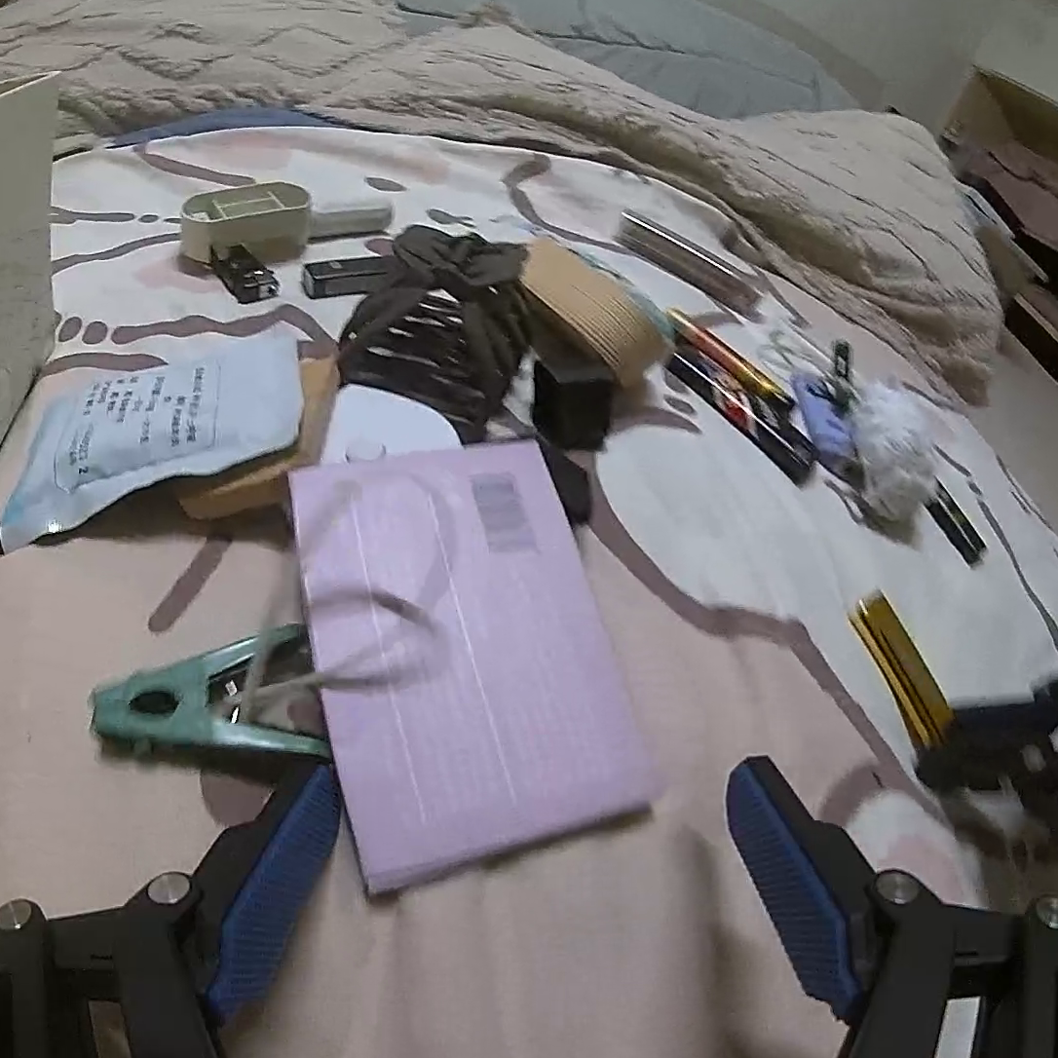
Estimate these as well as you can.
> A robot ignoring depth compares the image sizes of the tan block at (593, 311) and the green clamp. Would it overestimate or underestimate the true size of the green clamp relative to the tan block at (593, 311)?
Overestimate.
> If the gripper traveled in a straight line from the camera to each object, which trip would be longer, the green clamp or the tan block at (593, 311)?
The tan block.
> Reading the picture as a north-up map, is the tan block at (593, 311) further north than the green clamp?
Yes.
> A tight bounding box around the green clamp must grow to also include the tan block at (593, 311). Which side edge has to be pushed outward, the right or left one?
Right.
> If the blue-white pouch should be pushed toward the tan block at (593, 311), do the fingers go on its left or right side in the camera image?
Left.
> When pixel columns are numbered from the left, which object has the smaller column index, the green clamp or the flat lilac packet at (457, 623)?
The green clamp.
